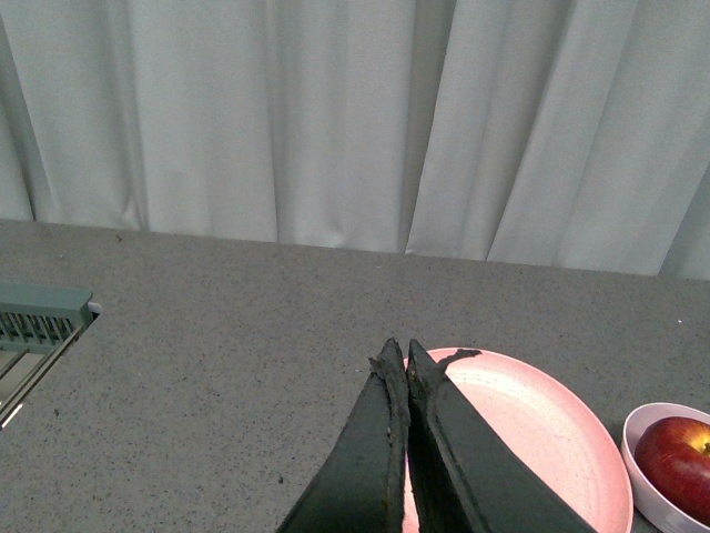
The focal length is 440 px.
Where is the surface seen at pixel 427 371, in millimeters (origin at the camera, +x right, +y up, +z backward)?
(14, -19, -86)

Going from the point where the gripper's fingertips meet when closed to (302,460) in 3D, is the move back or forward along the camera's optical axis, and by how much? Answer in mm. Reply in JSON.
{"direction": "forward", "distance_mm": 286}

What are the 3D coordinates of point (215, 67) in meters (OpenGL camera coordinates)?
(-0.176, 0.262, -0.560)

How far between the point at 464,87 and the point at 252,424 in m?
0.455

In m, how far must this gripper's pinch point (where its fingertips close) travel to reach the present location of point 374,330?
0.443

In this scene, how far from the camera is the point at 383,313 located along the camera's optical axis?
0.570m

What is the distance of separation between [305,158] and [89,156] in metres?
0.320

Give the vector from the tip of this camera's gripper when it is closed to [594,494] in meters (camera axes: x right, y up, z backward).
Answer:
(0.192, -0.168, -0.267)

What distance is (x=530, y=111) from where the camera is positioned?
0.568 meters

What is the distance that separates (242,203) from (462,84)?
35.0cm

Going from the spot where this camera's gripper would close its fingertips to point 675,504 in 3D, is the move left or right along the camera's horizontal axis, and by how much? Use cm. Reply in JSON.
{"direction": "right", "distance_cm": 23.7}

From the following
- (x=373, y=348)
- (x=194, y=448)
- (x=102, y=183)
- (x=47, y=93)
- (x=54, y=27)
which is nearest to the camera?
(x=194, y=448)

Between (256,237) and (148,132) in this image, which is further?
(256,237)

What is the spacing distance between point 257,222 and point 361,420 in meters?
0.636

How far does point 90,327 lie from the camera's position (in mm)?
518

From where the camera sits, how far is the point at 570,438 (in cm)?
41.4

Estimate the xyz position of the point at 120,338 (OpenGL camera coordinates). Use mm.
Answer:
(-268, -74, -504)

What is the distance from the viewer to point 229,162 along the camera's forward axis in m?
0.631

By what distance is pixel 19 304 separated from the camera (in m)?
0.538

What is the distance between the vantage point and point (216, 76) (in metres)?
0.566

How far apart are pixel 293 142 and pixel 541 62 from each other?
1.093 ft

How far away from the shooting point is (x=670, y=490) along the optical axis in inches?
13.34

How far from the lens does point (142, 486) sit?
1.182 ft

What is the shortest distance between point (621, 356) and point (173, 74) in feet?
2.178

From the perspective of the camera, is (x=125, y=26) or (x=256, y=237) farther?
(x=256, y=237)

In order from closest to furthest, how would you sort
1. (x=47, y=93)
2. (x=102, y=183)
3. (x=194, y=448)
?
(x=194, y=448), (x=47, y=93), (x=102, y=183)

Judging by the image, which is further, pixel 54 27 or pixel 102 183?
pixel 102 183
